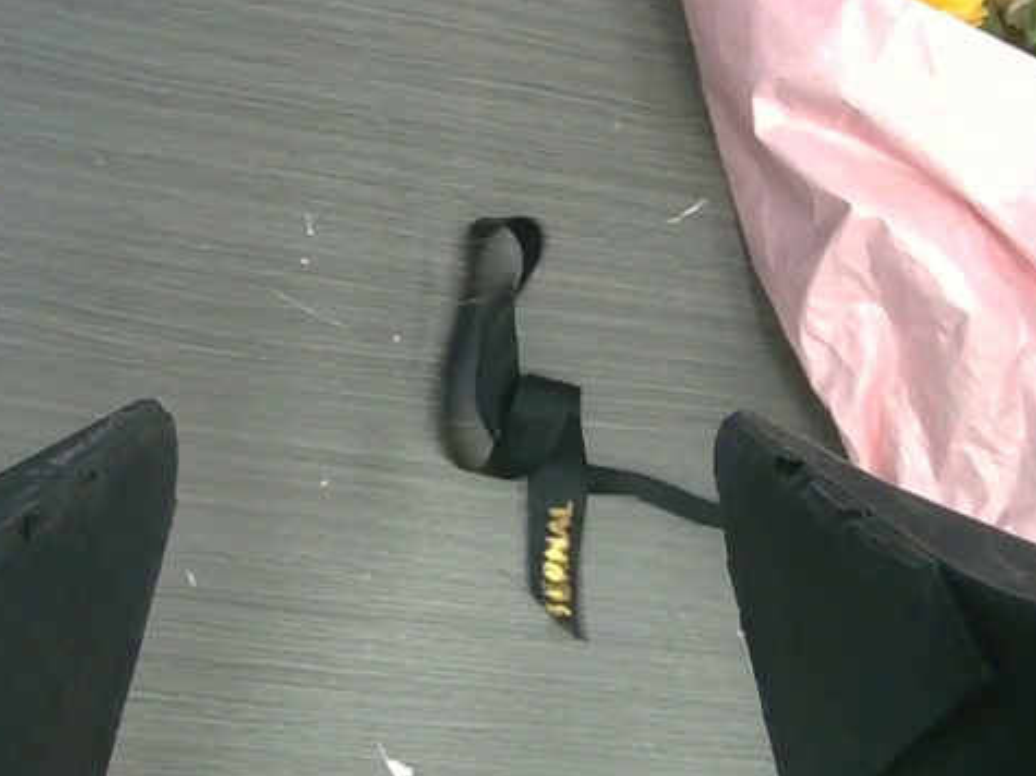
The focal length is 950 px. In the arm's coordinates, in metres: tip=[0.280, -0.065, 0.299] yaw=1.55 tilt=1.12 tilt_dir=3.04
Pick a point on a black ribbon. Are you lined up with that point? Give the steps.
Black ribbon: pixel (524, 404)
Spot straight below the gripper: (345, 500)
Error right in the image ≈ 0.080 m
Error up in the image ≈ 0.045 m
Image right, in the arm's axes = (cos(yaw), sin(yaw)) = (cos(1.55), sin(1.55)) = (0.021, 1.000)
Image up, in the arm's axes = (-sin(yaw), cos(yaw)) = (-1.000, 0.021)
Move = error right × image right + error up × image up = 0.080 × (0.021, 1.000) + 0.045 × (-1.000, 0.021) = (-0.043, 0.081) m
Target = tip + move = (0.280, -0.065) + (-0.043, 0.081) = (0.237, 0.016) m
Length of the move = √((-0.043)² + 0.081²) = 0.092 m
Lined up (within 0.02 m)? 0.092 ≥ 0.02, so no
